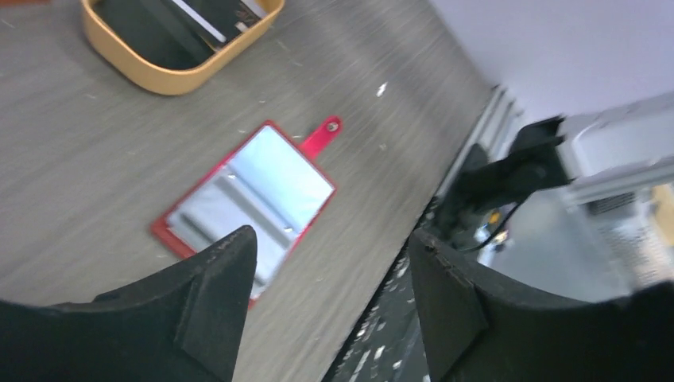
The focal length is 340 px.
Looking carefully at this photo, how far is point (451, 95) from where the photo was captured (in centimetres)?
59.0

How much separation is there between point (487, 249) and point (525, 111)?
1.179 feet

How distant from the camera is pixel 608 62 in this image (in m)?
0.576

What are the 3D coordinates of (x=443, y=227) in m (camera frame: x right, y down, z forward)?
(0.142, 0.045, 0.455)

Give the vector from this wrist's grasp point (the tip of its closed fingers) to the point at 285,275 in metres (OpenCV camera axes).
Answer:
(-0.045, 0.059, 0.171)

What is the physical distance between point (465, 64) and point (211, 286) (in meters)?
0.682

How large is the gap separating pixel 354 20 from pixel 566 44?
0.383 metres

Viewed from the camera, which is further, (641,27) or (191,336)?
(641,27)

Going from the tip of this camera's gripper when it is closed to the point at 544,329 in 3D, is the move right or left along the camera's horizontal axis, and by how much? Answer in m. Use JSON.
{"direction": "right", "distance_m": 0.034}

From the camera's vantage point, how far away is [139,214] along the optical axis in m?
0.267

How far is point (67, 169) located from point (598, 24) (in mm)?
736

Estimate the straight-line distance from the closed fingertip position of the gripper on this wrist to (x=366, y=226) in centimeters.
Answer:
24.7

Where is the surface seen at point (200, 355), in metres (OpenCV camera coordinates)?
(-0.035, 0.041, 0.087)

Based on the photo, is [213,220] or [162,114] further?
[162,114]

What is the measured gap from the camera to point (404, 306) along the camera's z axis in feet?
1.267

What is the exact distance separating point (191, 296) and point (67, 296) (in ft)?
0.696

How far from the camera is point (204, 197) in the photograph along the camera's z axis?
0.930 feet

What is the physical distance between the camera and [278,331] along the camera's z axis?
0.301m

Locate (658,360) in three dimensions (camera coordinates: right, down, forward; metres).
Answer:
(0.036, 0.018, 0.038)

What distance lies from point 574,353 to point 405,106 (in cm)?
48.3

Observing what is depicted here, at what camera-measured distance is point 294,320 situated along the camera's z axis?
0.312 m

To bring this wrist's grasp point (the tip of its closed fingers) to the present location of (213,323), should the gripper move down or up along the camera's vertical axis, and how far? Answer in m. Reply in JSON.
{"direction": "down", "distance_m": 0.019}

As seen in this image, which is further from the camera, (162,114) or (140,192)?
(162,114)

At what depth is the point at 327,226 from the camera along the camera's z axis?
36.3 centimetres

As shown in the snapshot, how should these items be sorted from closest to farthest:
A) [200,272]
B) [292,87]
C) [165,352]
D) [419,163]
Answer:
1. [165,352]
2. [200,272]
3. [292,87]
4. [419,163]

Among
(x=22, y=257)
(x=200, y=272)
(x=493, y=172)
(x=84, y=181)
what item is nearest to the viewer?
(x=200, y=272)

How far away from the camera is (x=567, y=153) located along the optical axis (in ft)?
1.220
